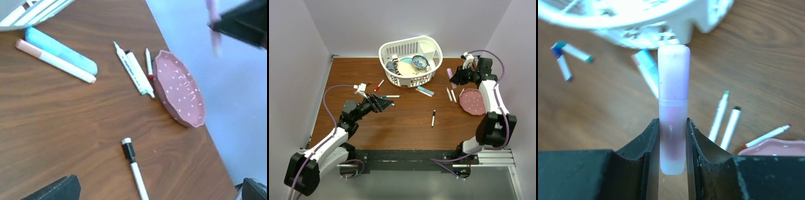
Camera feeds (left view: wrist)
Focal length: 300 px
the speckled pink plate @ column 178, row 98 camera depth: 27.1in.
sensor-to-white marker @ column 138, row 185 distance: 17.7in.
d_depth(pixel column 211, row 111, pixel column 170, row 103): 7.8in.
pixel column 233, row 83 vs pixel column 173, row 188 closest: Pixel column 173, row 188.
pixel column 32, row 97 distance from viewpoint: 15.3in.
